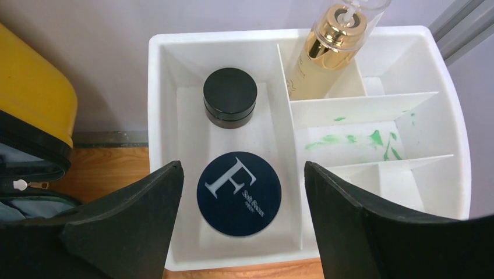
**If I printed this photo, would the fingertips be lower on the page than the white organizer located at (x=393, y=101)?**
Yes.

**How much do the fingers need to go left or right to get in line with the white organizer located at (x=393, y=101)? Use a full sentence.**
Compared with the fingertips, the white organizer sits off to the side by 12.7 cm to the right.

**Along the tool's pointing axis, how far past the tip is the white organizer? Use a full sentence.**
Ignoring sideways offset, the white organizer is ahead of the fingertips along the approach axis by 7.1 cm.

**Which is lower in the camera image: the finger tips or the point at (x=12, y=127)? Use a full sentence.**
In the camera image, the finger tips appear lower than the point at (x=12, y=127).

